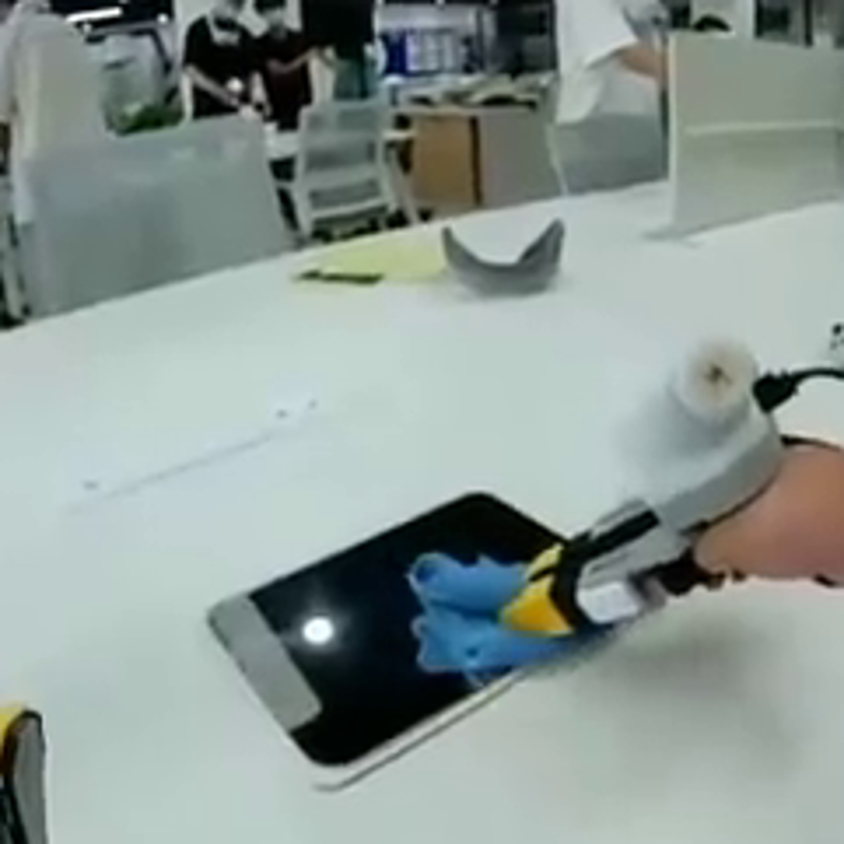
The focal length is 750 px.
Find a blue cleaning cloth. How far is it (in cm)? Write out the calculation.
Location: (457, 632)
Endpoints: (486, 678), (500, 567)
Size in the image = √((500 - 486)² + (678 - 567)²) = 112 px
Real size ≈ 6.5 cm
Depth = focal length × real size / size in the image = 750 × 6.5 / 112 = 43.5 cm
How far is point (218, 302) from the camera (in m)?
1.060
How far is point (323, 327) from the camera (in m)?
0.939
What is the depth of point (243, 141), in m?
1.295
